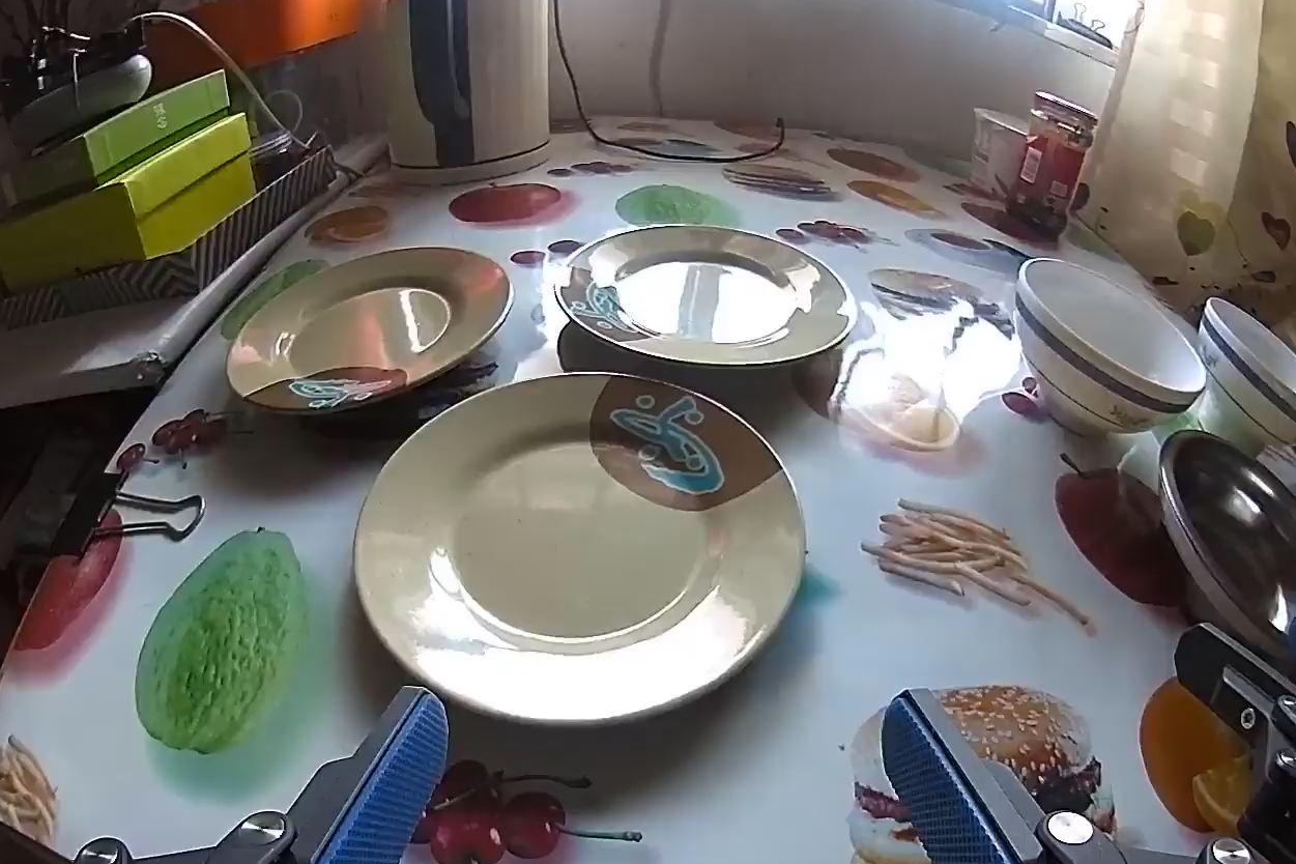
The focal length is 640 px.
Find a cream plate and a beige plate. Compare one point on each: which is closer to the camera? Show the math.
Cream plate: at (671, 291), depth ~ 31.4 cm
Beige plate: at (573, 548), depth ~ 20.9 cm
Comparison: 20.9 < 31.4
Answer: beige plate
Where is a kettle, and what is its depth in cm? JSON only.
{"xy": [469, 105], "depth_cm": 40.0}
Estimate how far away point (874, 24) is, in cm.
52.5
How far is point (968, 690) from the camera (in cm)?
18.2
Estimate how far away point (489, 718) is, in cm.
17.2
